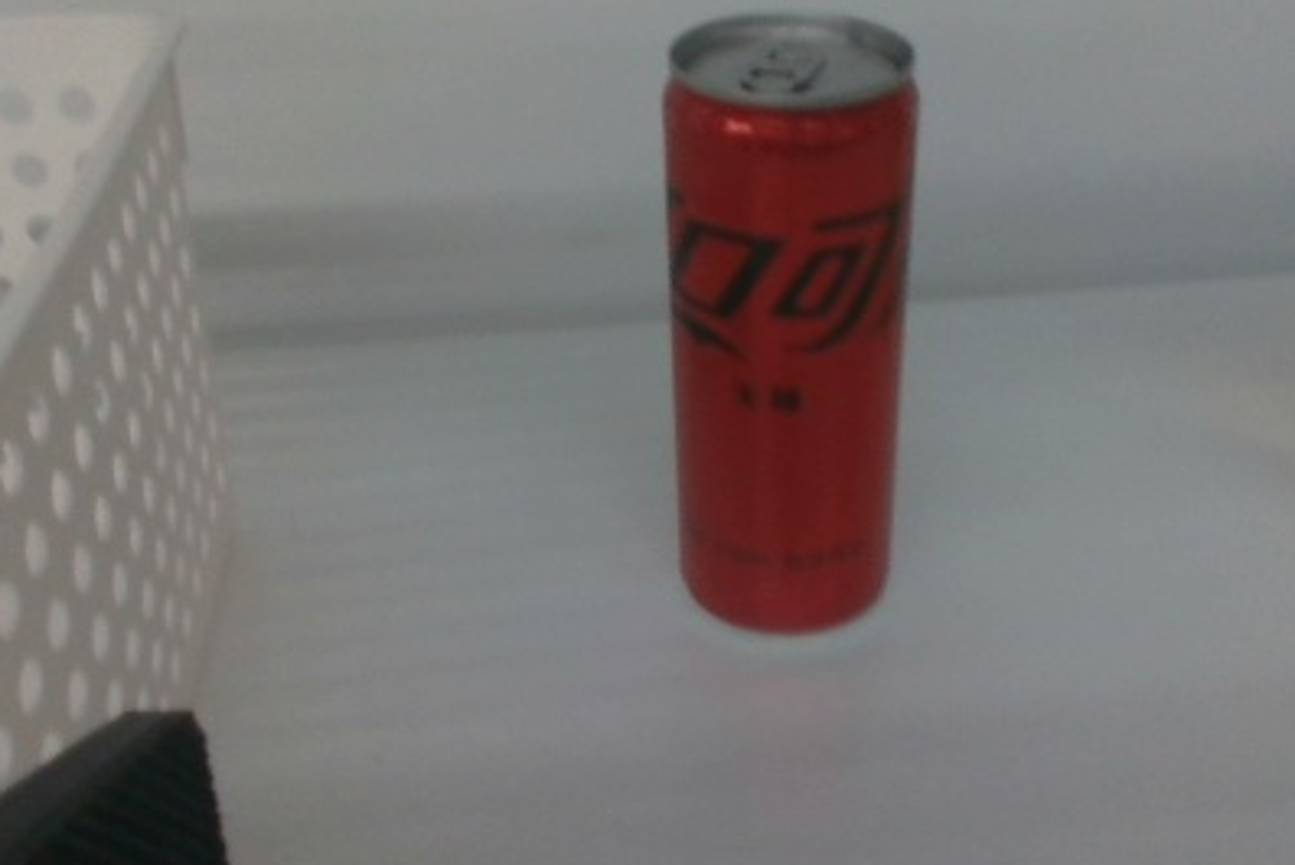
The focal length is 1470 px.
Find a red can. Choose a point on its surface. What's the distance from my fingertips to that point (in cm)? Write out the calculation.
Where the fingertips would meet: pixel (797, 794), depth: about 11.9 cm
Red can: pixel (794, 324), depth: about 32.2 cm
Ahead = object depth - fingertip depth = 32.2 - 11.9 = 20.3 cm
Right of the fingertips: about 0.6 cm
Down from the fingertips: about -5.4 cm
Straight-line distance = sqrt(ahead^2 + right^2 + down^2) = sqrt(20.3^2 + 0.6^2 + (-5.4)^2) = 21.0 cm
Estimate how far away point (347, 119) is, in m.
0.509
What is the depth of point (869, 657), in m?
0.373
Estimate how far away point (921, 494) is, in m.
0.432
